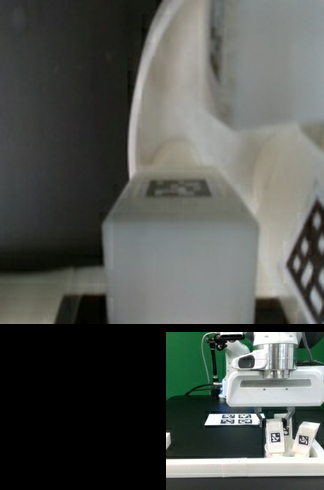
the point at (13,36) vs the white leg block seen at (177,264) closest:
The white leg block seen at (177,264)
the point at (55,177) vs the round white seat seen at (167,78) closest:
The round white seat seen at (167,78)
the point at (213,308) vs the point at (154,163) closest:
The point at (213,308)
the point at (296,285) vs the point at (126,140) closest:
The point at (296,285)
